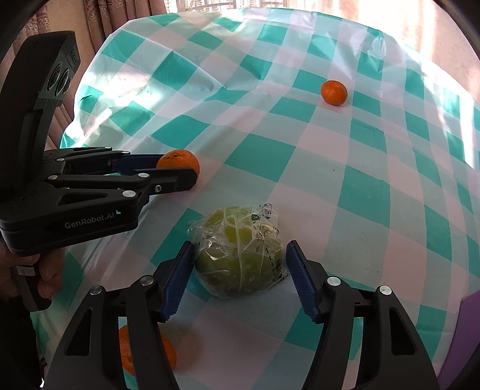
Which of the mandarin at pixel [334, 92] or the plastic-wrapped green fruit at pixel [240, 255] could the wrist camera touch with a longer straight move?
The mandarin

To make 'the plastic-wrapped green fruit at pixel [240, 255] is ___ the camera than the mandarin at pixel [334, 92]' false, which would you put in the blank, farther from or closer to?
Farther from

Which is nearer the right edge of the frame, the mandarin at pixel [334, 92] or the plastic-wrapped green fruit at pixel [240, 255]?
The mandarin

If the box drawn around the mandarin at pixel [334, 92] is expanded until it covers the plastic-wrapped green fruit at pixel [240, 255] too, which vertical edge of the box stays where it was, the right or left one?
Right

